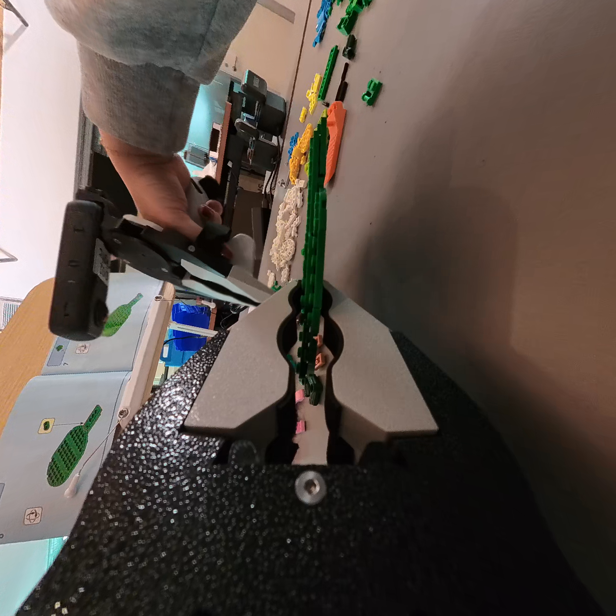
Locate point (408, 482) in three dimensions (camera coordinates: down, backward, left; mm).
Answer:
(34, -50, -20)

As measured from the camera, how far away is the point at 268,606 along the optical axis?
0.037 meters

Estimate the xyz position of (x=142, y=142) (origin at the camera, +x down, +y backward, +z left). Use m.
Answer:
(-0.130, -0.203, 0.130)

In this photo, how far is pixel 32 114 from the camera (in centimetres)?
278.6

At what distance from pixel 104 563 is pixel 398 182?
17.6cm

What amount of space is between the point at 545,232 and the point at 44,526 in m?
0.494

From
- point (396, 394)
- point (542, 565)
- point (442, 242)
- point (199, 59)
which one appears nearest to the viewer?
point (542, 565)

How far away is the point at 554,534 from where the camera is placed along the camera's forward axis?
0.216 ft

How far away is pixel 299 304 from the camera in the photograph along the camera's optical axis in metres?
0.126

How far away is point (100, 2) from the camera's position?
0.438 feet

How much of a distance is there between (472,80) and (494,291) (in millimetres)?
95

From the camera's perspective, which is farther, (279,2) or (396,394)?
(279,2)

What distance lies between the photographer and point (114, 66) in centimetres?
16.9

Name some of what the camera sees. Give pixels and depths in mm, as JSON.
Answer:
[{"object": "green plate build", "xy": [315, 233], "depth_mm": 112}]

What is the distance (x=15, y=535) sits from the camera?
281 mm

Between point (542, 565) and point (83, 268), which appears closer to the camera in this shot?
point (542, 565)

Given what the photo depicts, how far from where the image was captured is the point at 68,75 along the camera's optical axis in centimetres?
282.2
